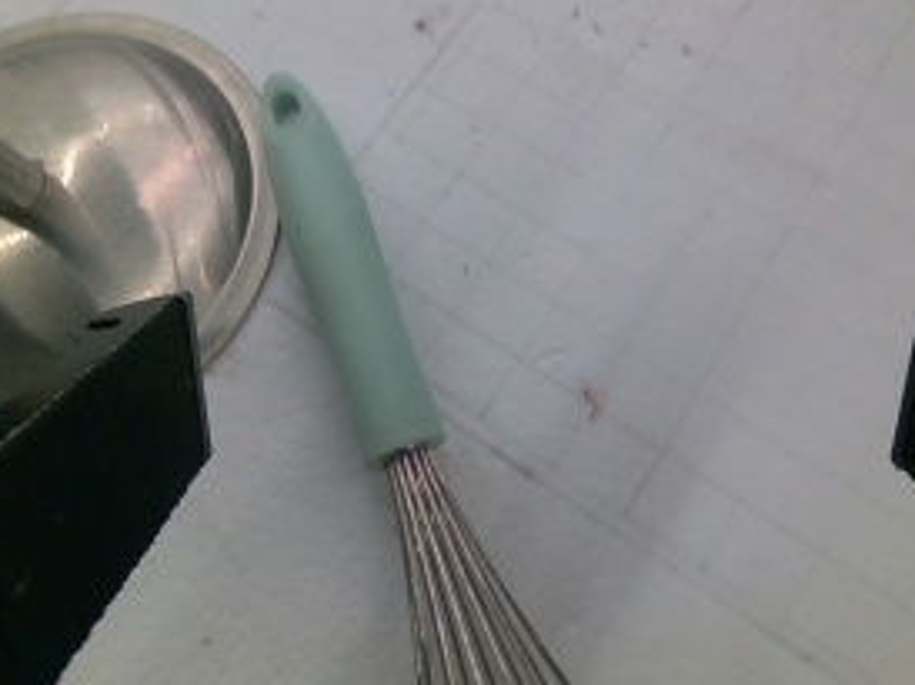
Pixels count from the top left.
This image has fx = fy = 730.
Operator: Which side of the mint-green handle is the whisk on, right or left?
Robot: right
Operator: To switch this shot from landscape to portrait, suppose you rotate it a quarter turn to the right, clockwise. Would the whisk then sit above or below the mint-green handle?
Robot: below
